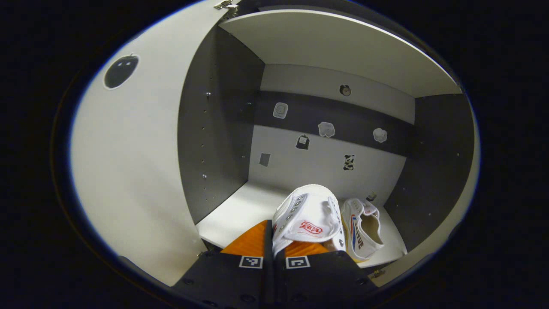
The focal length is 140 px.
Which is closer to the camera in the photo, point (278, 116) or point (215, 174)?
point (215, 174)

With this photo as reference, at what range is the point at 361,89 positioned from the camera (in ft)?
0.90

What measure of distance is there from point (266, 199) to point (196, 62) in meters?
0.38

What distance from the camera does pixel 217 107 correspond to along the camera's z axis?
21.0 cm

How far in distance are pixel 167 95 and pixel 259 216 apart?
1.023 feet

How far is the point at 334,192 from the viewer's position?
384 millimetres

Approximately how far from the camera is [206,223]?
0.757 ft

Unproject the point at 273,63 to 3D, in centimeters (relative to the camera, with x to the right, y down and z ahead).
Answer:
(-0.1, -30.5, 31.3)

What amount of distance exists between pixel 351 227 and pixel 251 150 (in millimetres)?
356

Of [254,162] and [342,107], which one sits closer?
[342,107]

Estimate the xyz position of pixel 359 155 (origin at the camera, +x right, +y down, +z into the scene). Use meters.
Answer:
(0.240, -0.003, 0.331)

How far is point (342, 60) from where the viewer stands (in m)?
0.22

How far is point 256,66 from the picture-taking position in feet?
0.92

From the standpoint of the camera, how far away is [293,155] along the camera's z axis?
38.6 cm

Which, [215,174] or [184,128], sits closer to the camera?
[184,128]

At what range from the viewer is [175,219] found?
0.14m

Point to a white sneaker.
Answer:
(309, 216)

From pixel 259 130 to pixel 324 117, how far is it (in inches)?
7.31
